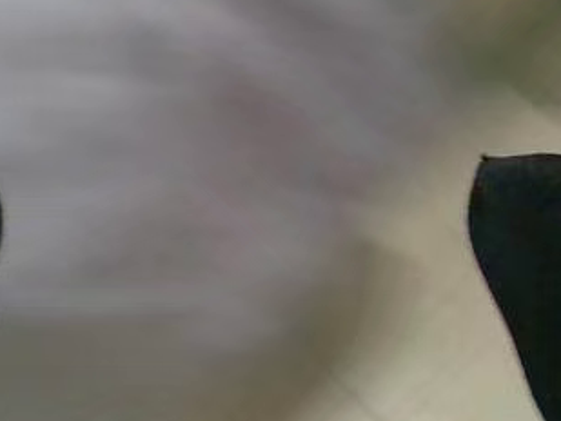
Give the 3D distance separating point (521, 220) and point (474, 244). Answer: Estimated: 1.7 cm.
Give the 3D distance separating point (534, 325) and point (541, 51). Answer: Somewhere around 81.7 cm.
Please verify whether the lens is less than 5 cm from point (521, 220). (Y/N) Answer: N
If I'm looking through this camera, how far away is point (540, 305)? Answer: The depth is 9.0 cm.
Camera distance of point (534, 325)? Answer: 9.2 cm.
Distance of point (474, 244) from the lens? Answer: About 11.0 cm.
